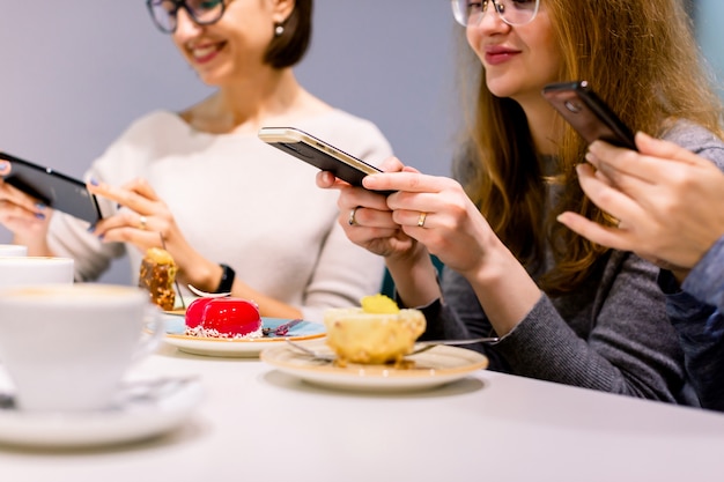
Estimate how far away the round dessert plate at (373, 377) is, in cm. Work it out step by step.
Opposite edges: (261, 360), (487, 365)
True size across the view ≈ 21.5 cm
Apparent size = √((487 − 261)² + (365 − 360)²) = 226 px
Focal length ≈ 820 px
Depth = focal length × true size / apparent size = 820 × 21.5 / 226 = 78.0 cm
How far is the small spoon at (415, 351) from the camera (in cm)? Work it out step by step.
Opposite edges: (288, 344), (496, 343)
True size across the view ≈ 22.4 cm
Apparent size = √((496 − 288)² + (344 − 343)²) = 208 px
Depth = focal length × true size / apparent size = 820 × 22.4 / 208 = 88.3 cm
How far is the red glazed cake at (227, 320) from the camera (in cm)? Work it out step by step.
Opposite edges: (184, 318), (261, 319)
True size across the view ≈ 9.5 cm
Apparent size = √((261 − 184)² + (319 − 318)²) = 77 px
Depth = focal length × true size / apparent size = 820 × 9.5 / 77 = 101.2 cm
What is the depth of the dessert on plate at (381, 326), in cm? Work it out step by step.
Opposite edges: (325, 327), (426, 327)
True size across the view ≈ 10.0 cm
Apparent size = 426 − 325 = 101 px
Depth = focal length × true size / apparent size = 820 × 10.0 / 101 = 81.2 cm
